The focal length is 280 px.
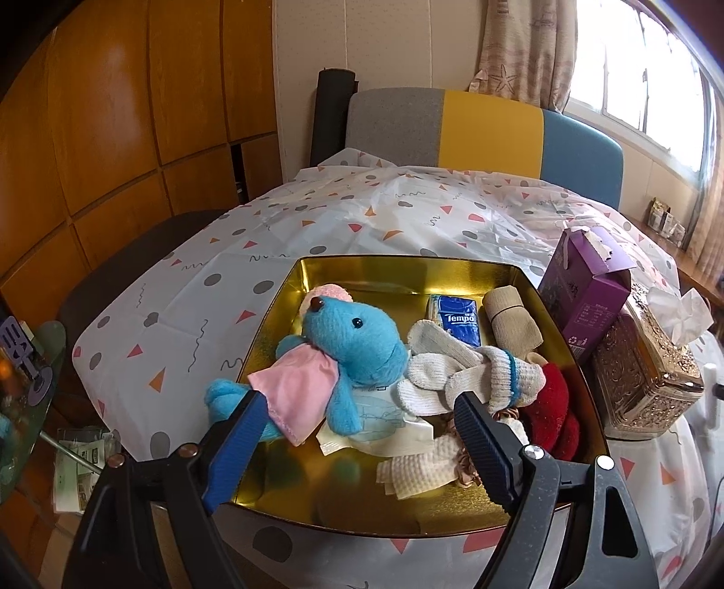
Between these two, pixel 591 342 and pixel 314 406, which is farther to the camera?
pixel 591 342

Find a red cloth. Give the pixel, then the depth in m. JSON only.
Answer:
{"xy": [550, 407], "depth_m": 0.177}

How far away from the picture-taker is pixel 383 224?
479mm

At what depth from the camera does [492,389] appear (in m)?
0.179

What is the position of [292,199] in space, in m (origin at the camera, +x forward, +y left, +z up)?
(0.685, 0.181, 0.316)

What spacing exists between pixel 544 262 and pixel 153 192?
3.723ft

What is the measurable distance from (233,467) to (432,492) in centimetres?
15.6

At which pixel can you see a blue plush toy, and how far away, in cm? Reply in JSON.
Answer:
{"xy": [351, 344], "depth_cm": 17.4}

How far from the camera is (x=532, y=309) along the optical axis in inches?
10.51

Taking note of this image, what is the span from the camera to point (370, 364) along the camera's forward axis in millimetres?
176

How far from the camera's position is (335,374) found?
0.578 ft

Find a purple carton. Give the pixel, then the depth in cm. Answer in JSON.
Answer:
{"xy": [583, 290], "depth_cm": 19.7}

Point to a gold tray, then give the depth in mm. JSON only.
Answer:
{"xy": [461, 511], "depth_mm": 154}

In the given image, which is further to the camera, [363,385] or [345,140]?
[345,140]

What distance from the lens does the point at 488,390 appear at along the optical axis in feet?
0.602

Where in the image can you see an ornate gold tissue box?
(646,371)

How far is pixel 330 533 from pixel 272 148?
1568 mm

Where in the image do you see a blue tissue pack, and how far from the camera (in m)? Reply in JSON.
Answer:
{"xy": [457, 317], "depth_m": 0.263}

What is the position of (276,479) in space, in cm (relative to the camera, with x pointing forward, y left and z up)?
(18.0, 6.4, -12.4)

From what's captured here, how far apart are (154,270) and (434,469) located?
1.903 ft

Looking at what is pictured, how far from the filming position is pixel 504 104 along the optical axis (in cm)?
67.5

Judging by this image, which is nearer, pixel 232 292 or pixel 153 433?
pixel 153 433

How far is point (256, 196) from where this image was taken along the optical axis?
4.009 ft
